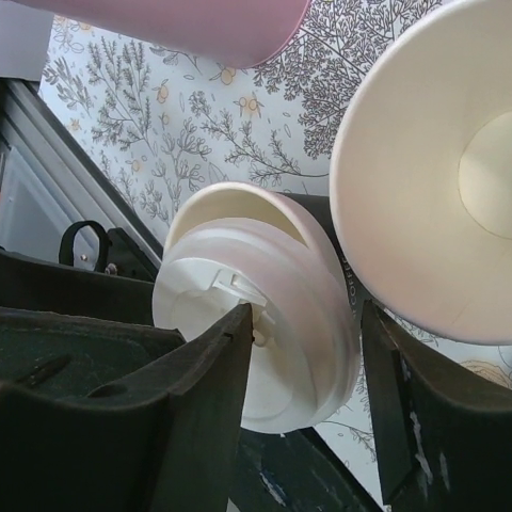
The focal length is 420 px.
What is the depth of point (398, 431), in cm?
8.7
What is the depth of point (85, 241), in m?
0.398
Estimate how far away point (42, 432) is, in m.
0.039
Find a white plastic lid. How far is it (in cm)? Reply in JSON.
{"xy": [230, 261], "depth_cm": 13.7}
